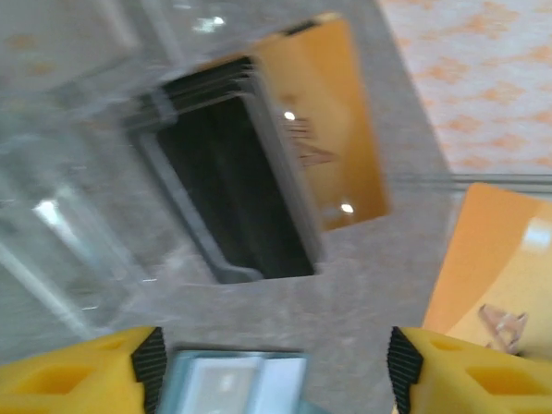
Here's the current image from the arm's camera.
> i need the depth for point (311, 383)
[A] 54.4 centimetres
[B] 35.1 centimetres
[B] 35.1 centimetres
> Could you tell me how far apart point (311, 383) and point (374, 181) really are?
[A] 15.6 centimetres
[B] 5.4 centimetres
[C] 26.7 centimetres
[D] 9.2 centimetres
[C] 26.7 centimetres
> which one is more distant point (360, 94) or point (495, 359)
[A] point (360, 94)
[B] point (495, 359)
[A] point (360, 94)
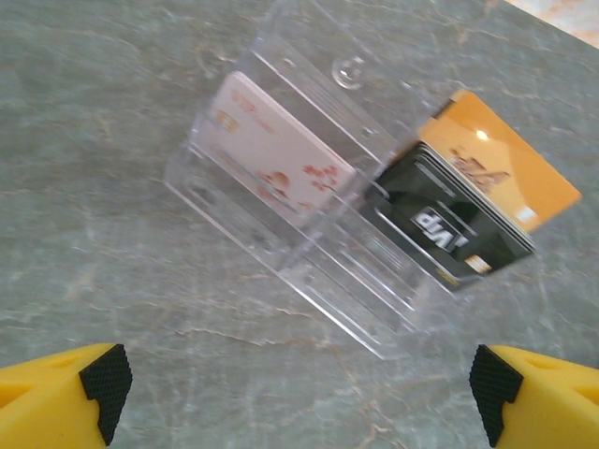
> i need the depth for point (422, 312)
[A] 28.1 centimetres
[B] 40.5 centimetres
[A] 28.1 centimetres
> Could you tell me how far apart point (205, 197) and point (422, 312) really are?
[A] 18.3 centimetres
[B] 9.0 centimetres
[A] 18.3 centimetres
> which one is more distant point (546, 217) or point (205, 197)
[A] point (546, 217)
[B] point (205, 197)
[B] point (205, 197)
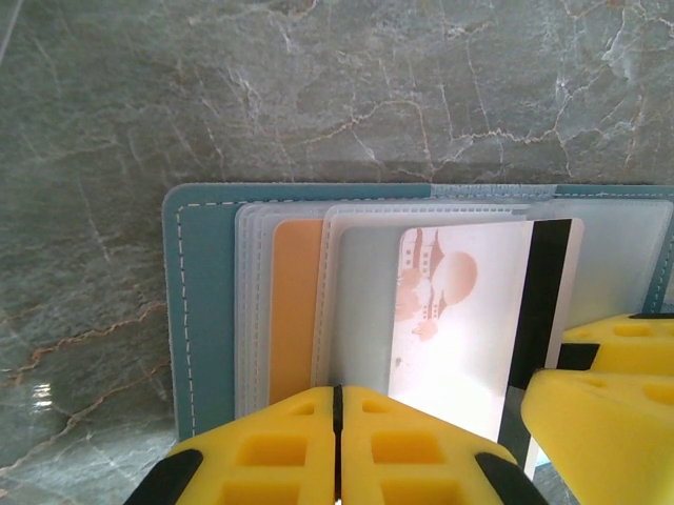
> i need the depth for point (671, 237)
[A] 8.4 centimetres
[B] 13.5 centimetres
[B] 13.5 centimetres
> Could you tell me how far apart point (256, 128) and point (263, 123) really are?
0.2 centimetres
